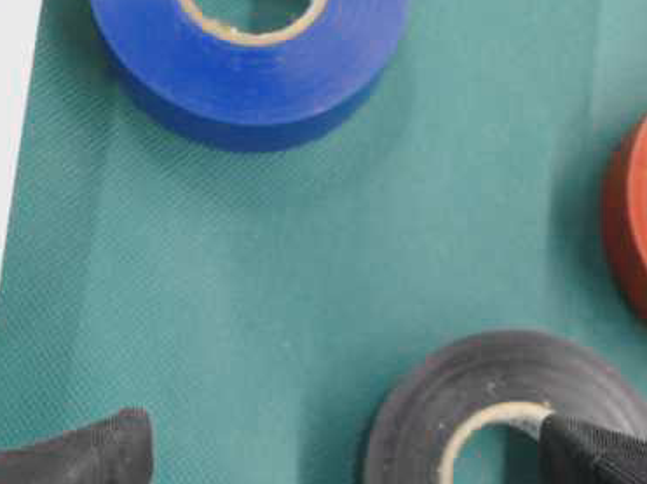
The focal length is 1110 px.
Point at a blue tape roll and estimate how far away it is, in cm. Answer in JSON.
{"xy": [231, 96], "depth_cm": 25.0}
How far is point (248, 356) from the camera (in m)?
0.259
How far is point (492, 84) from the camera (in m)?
0.279
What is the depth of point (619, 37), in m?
0.286
